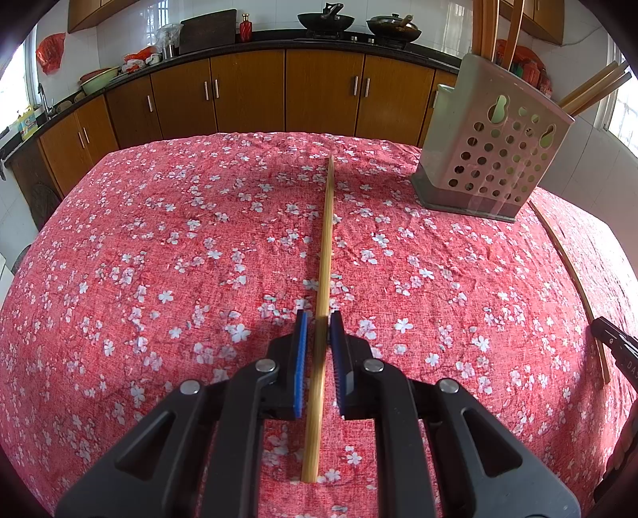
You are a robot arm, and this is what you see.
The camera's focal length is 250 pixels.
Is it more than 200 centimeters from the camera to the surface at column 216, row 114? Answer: no
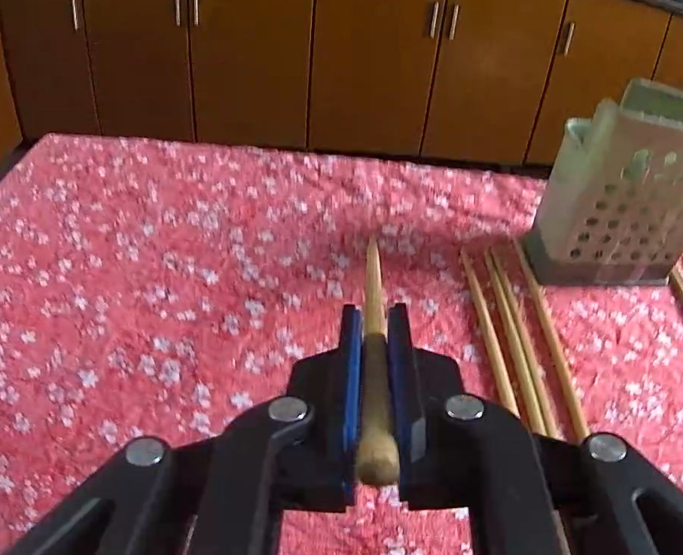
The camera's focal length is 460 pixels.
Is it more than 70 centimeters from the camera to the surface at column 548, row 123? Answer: yes
